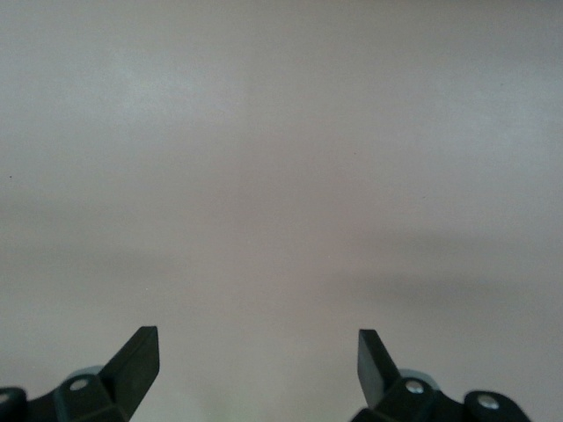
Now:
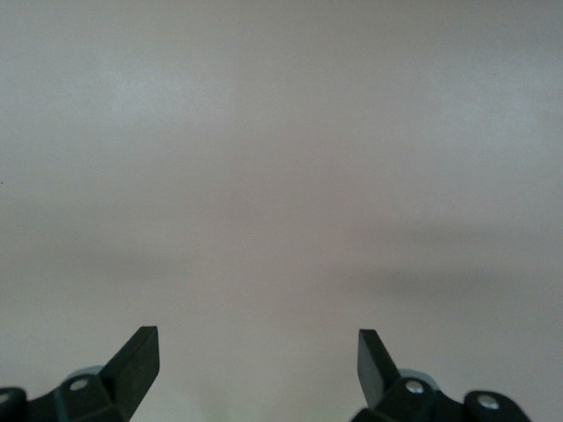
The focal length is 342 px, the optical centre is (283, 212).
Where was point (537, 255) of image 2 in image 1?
[538, 263]
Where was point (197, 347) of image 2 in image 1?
[200, 346]
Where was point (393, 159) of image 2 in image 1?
[400, 165]
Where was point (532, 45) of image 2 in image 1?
[539, 57]
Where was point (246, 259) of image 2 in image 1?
[252, 260]
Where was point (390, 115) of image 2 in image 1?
[398, 121]
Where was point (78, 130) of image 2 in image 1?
[89, 127]
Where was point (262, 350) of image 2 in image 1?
[264, 350]
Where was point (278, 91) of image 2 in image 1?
[289, 95]
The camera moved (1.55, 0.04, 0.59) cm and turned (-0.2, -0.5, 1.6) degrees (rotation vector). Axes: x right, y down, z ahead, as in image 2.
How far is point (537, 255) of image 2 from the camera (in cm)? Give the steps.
Match in image 1: (538, 263)
Lens distortion: small
With the camera's turn undone = (538, 263) rotated by (0.2, 0.5, -1.6) degrees = (544, 255)
Parallax in x = 544 - 537 = 7 px, too small to triangulate
Depth ≈ 53.4 cm
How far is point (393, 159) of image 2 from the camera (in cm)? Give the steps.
Match in image 1: (400, 165)
Lens distortion: small
With the camera's turn undone = (400, 165) rotated by (0.2, 0.5, -1.6) degrees = (402, 160)
Parallax in x = 402 - 393 = 9 px, too small to triangulate
Depth ≈ 51.7 cm
